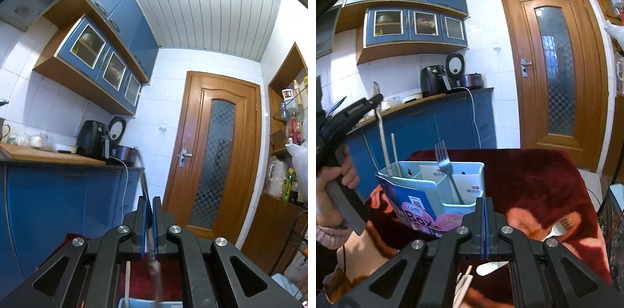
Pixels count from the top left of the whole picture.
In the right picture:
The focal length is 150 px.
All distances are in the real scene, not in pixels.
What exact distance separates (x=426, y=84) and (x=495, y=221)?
1.248 meters

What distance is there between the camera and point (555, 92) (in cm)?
102.2

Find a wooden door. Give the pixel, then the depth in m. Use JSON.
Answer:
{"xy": [558, 76], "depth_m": 0.937}

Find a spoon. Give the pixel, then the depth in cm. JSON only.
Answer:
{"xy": [491, 267], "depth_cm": 15.1}

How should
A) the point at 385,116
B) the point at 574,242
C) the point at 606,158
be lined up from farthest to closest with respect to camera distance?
the point at 606,158 > the point at 385,116 > the point at 574,242

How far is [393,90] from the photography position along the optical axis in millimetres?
1090

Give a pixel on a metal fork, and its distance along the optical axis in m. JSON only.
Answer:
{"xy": [445, 166], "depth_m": 0.235}

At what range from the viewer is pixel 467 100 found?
115.7 cm

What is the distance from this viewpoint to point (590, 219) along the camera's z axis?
0.170 metres

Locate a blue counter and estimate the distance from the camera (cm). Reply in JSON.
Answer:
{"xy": [435, 113], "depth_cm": 93.0}

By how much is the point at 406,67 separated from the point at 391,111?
0.790 metres

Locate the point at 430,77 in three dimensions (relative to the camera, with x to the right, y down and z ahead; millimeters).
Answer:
(-332, -626, 1051)

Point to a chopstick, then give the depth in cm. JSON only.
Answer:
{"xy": [395, 154], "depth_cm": 26.8}

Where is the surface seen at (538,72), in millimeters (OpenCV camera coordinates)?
(575, -728, 1025)

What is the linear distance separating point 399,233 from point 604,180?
4.488 feet

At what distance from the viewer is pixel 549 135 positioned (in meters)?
1.225

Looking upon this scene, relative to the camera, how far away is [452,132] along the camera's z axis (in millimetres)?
1087

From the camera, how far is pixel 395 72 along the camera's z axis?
1.057 m

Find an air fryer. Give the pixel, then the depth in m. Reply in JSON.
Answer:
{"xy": [432, 79], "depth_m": 1.062}

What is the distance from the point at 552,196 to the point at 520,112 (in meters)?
1.218

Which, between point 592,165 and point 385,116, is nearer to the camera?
point 385,116

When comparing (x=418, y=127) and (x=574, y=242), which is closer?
(x=574, y=242)

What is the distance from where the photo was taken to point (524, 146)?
56.58 inches
